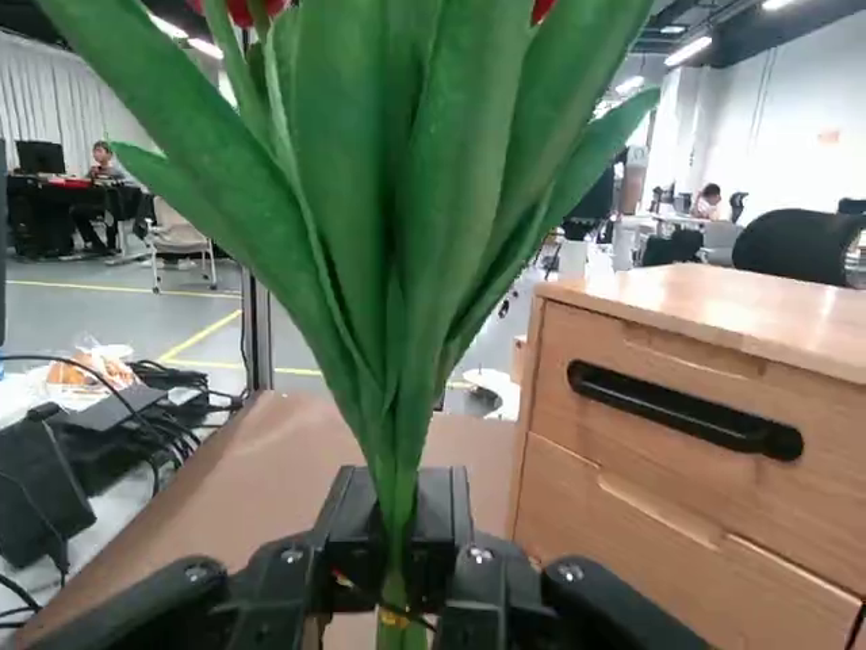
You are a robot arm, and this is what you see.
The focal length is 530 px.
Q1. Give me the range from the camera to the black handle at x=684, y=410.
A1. Estimated at 0.416 m.

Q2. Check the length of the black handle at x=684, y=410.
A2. About 0.196 m.

